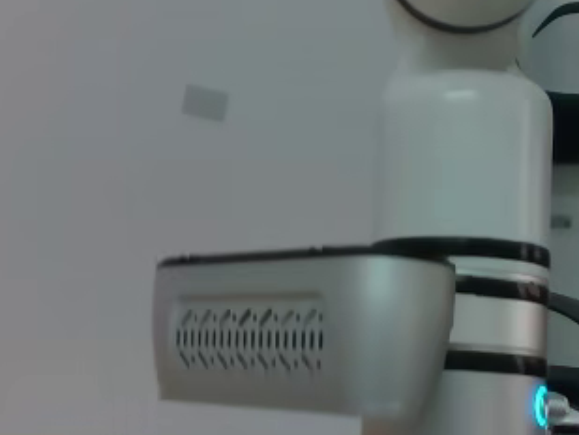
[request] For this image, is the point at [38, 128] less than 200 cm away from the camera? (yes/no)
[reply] Yes.
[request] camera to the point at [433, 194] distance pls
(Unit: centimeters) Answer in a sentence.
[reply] The camera is 38.5 cm from the point at [433, 194].
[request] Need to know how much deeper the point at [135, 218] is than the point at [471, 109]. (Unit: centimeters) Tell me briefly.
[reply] Around 39.2 cm deeper.
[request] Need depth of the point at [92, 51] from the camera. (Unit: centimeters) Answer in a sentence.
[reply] The point at [92, 51] sits about 76.0 cm away.
